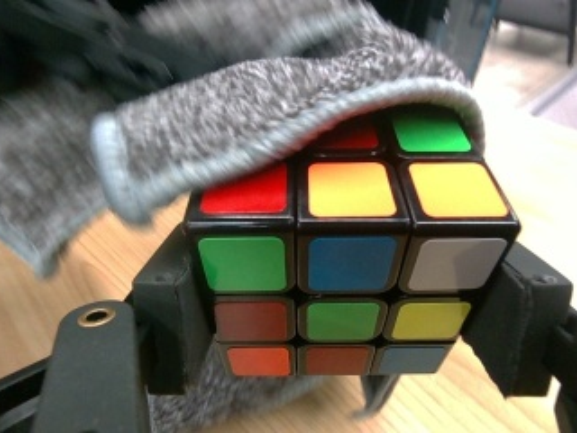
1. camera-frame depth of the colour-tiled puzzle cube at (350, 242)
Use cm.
The camera is 6.7 cm from the colour-tiled puzzle cube at (350, 242).
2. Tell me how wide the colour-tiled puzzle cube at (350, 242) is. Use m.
Around 0.061 m, I'd say.
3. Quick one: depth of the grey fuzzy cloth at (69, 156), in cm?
It's 11.6 cm away.
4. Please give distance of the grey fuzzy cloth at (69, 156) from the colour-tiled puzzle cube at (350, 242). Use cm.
I get 9.5 cm.
